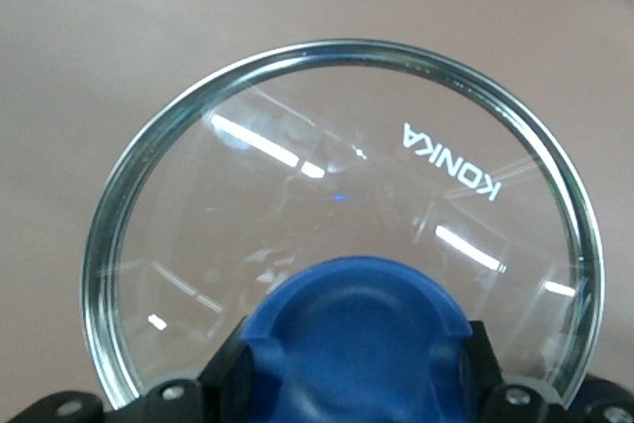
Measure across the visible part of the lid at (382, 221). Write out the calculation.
True span ≈ 16.4 cm
Edges: (94, 224), (593, 219)
Apparent span = √((593 - 94)² + (224 - 219)²) = 499 px
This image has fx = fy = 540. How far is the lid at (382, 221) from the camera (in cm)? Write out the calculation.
Depth = focal length × true span / apparent span = 540 × 16.4 / 499 = 17.7 cm
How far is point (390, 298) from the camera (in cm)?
14.0
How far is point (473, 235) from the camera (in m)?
0.235
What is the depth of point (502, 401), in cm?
11.3
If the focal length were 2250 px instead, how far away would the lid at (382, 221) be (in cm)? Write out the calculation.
Depth = focal length × true span / apparent span = 2250 × 16.4 / 499 = 73.9 cm
